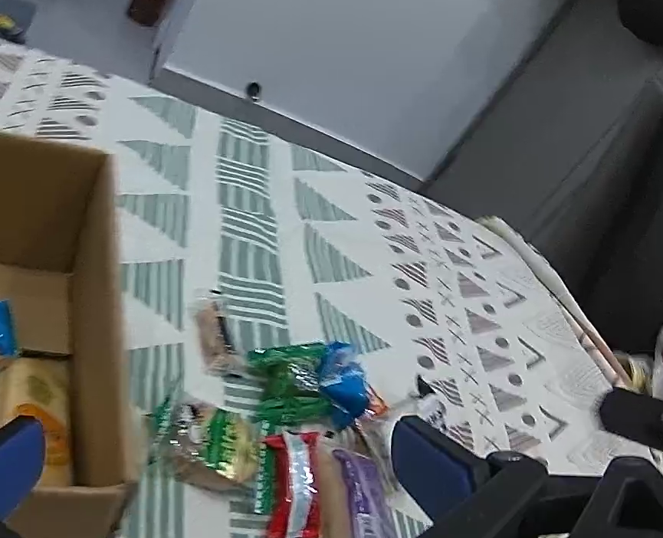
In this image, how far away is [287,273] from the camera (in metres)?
0.474

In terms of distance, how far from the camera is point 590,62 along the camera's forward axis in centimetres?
135.7

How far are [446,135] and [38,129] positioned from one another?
1510 mm

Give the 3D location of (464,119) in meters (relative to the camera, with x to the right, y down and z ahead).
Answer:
(0.434, -0.468, 1.735)

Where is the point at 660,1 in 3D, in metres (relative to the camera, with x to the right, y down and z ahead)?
(0.783, -0.597, 1.038)

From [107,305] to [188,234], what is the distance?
21.5cm

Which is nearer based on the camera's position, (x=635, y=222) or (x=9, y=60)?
(x=9, y=60)

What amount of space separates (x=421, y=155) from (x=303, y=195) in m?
1.315

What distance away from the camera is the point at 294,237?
0.514 metres

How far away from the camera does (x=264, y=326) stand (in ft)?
1.370

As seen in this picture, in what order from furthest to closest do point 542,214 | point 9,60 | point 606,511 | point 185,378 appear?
point 542,214
point 9,60
point 185,378
point 606,511

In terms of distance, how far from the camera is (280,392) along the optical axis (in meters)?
0.355

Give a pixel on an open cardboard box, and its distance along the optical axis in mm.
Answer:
(105,250), 251 mm

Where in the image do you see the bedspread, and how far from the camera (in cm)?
(274, 204), 53.6 cm

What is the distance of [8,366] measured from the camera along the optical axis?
231 millimetres

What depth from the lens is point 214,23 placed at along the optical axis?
140.7 cm

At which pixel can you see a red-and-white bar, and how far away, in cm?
(293, 483), 30.6 cm

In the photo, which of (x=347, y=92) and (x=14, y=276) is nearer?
(x=14, y=276)

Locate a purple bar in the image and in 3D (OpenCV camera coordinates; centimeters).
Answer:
(362,495), at (2.2, 13.1, 31.4)

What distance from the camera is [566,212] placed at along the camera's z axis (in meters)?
0.803

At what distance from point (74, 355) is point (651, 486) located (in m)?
0.274
